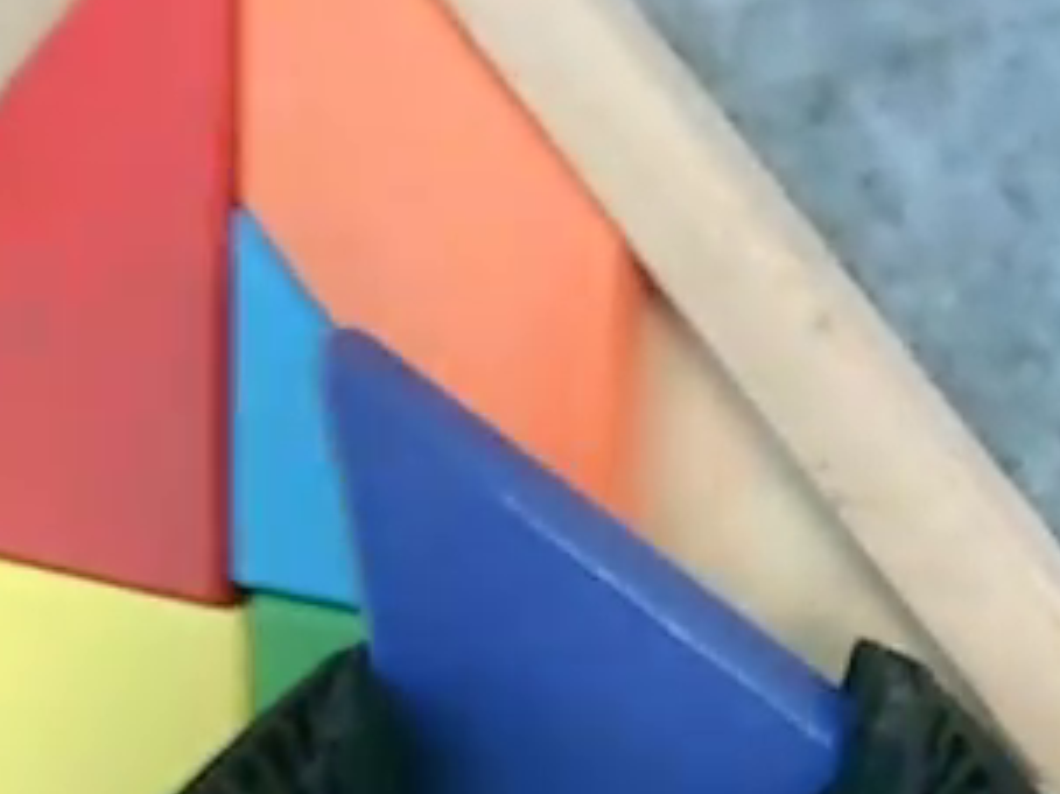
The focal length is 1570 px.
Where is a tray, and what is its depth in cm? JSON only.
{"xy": [907, 501], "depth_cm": 12.0}
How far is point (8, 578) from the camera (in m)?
0.156
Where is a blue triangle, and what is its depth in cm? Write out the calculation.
Location: (540, 624)
Edges: (414, 740), (802, 664)
Span in the image = √((802 − 414)² + (740 − 664)²) = 395 px
True span ≈ 3.1 cm
Distance = focal length × true span / span in the image = 1570 × 3.1 / 395 = 12.3 cm
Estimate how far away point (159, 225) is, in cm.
14.0
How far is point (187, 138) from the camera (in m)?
0.137
